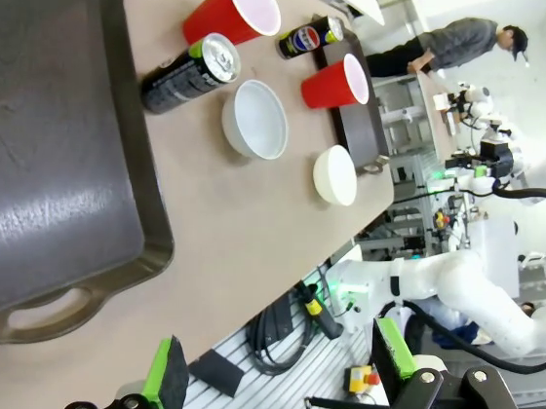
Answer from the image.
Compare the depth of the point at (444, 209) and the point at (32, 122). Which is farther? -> point at (444, 209)
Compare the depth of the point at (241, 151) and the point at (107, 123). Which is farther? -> point at (241, 151)
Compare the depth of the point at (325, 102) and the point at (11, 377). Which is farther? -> point at (325, 102)
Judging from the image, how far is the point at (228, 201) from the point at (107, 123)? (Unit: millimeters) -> 194
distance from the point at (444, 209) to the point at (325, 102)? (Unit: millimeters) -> 1924
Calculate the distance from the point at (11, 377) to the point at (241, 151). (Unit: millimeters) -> 374
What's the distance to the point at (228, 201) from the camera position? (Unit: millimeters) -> 469
